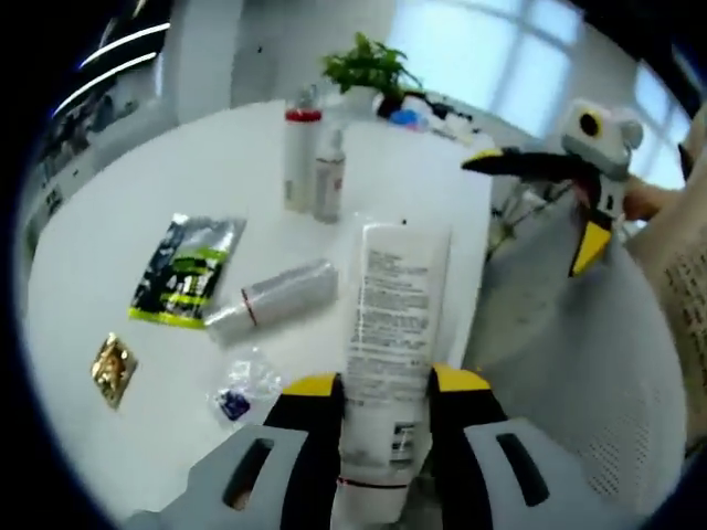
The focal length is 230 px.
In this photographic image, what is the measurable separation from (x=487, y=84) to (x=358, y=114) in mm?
1570

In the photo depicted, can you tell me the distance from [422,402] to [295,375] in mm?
106

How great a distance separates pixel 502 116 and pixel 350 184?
2094mm

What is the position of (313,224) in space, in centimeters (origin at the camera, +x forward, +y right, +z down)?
(28.2, -7.9, -5.9)

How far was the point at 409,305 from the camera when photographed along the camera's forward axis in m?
0.118

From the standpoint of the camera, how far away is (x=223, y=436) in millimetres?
111

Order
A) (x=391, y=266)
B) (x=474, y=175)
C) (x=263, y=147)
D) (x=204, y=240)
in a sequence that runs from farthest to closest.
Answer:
(x=474, y=175) > (x=263, y=147) > (x=204, y=240) > (x=391, y=266)

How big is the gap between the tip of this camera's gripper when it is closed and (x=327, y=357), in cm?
6.7

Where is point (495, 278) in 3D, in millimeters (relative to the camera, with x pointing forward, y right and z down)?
(286, 159, 9)

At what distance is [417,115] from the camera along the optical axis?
29.41 inches

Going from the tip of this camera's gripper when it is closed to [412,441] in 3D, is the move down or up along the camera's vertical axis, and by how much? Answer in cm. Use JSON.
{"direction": "down", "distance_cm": 3.6}

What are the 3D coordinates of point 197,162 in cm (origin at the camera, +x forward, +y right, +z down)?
(35.2, -38.4, -23.4)

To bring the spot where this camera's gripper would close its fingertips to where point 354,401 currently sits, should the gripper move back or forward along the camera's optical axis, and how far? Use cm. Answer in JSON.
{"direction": "back", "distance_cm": 2.4}

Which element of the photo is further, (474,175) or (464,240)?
(474,175)

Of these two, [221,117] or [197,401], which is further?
[221,117]

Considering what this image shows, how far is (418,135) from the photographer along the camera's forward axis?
729mm

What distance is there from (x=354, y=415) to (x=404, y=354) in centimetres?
3.9

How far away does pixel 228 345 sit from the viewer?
0.160 m

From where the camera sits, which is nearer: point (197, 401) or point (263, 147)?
point (197, 401)

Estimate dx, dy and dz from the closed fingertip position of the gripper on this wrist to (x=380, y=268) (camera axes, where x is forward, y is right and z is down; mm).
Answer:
(2, 5, -52)

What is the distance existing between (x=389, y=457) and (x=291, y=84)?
312.8 cm

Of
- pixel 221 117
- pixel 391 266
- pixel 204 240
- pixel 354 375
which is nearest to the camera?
pixel 354 375

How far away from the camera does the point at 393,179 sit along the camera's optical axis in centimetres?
41.5

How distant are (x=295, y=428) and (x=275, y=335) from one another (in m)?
0.130

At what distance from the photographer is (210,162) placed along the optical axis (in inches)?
14.04

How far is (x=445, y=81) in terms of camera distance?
153.5 centimetres

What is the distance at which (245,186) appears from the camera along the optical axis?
315 millimetres
